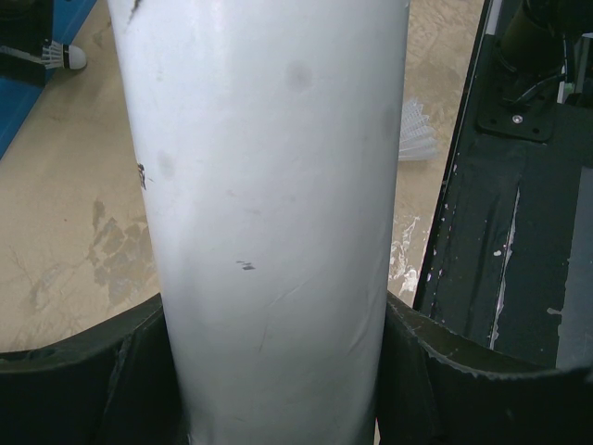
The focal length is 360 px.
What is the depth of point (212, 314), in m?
0.076
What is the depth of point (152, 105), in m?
0.066
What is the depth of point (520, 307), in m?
0.303
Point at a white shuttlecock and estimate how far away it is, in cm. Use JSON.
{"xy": [417, 141], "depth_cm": 36.7}
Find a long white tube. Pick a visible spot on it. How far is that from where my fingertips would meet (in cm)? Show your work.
Where the fingertips would meet: at (282, 285), depth ~ 14.8 cm
Long white tube: at (264, 102), depth ~ 6.1 cm
Forward = object depth - fingertip depth = 6.1 - 14.8 = -8.7 cm
Right of the fingertips ~ 0.2 cm
Down from the fingertips ~ -4.5 cm
Straight-line distance = sqrt(forward**2 + right**2 + down**2) = sqrt((-8.7)**2 + 0.2**2 + (-4.5)**2) = 9.8 cm
